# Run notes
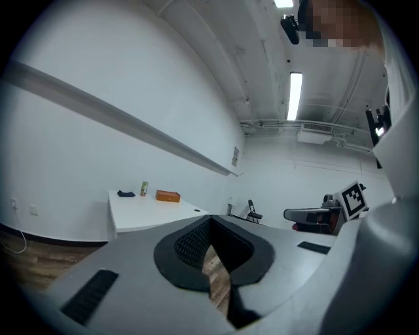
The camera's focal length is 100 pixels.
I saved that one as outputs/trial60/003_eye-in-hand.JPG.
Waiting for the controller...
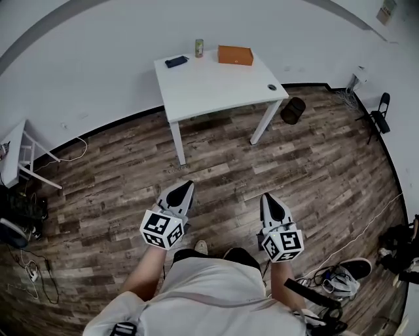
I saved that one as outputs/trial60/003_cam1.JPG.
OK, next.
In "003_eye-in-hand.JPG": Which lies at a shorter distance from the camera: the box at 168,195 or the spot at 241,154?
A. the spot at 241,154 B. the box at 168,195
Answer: B
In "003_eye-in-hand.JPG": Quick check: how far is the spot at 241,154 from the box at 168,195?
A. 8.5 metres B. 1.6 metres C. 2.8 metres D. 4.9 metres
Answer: C
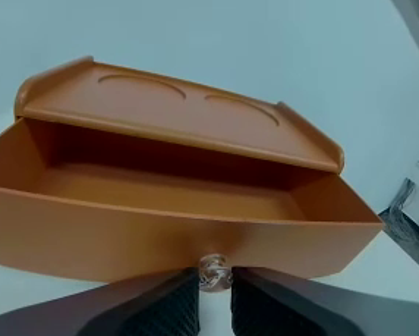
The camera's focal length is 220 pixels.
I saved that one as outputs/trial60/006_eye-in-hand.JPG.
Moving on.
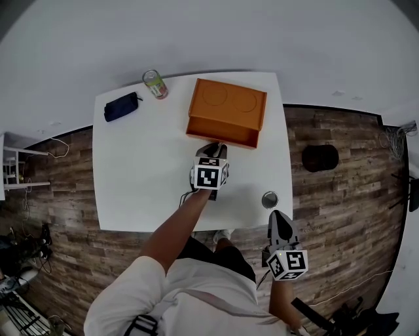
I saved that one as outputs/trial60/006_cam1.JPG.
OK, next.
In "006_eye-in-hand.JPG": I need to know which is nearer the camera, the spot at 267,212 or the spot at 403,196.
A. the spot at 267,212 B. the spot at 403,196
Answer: A
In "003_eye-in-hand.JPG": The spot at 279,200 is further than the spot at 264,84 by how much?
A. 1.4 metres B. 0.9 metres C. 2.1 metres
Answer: B
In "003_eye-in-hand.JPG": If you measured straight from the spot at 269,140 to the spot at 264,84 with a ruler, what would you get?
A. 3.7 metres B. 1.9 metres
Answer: B
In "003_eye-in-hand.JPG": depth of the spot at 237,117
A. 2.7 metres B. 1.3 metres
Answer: A
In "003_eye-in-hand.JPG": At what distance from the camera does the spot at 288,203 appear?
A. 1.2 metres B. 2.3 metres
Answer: B
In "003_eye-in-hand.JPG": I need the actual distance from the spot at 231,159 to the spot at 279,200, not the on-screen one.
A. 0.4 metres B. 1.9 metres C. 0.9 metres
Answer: B
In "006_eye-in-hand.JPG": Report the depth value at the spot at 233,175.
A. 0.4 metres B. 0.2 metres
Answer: B
